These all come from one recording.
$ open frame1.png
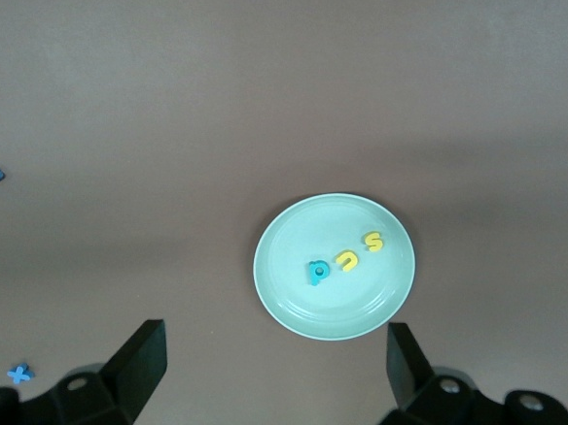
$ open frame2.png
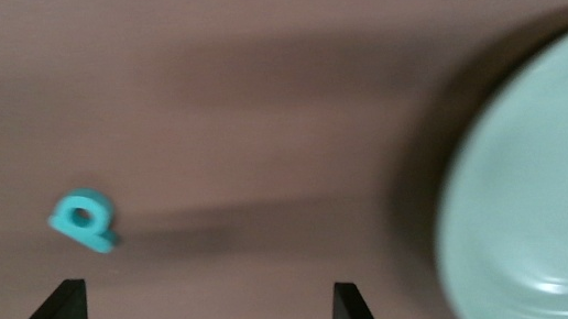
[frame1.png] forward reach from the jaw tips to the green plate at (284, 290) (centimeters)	31.1
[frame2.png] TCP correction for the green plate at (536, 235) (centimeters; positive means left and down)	(-16.3, -0.3)
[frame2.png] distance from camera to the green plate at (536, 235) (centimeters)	21.6
